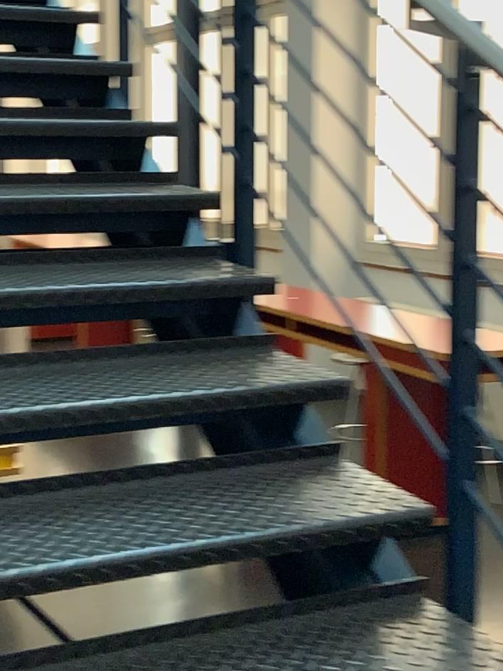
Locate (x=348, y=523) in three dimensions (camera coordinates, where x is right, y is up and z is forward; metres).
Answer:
(0.17, -0.32, 2.01)

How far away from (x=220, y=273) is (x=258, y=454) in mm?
424

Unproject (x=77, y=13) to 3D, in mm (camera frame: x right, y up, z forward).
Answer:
(-588, 1092, 3753)

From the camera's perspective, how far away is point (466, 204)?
1.97 meters

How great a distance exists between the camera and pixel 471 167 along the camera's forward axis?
1983mm

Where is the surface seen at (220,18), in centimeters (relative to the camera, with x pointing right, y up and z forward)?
(-8, 83, 291)

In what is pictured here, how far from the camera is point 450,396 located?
205 centimetres

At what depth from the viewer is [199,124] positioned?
9.69ft

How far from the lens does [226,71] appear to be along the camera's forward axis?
290cm

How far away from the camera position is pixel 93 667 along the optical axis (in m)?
1.80

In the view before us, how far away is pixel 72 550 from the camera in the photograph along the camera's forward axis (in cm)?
178

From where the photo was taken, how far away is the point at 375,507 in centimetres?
208

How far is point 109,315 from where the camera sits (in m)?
2.35
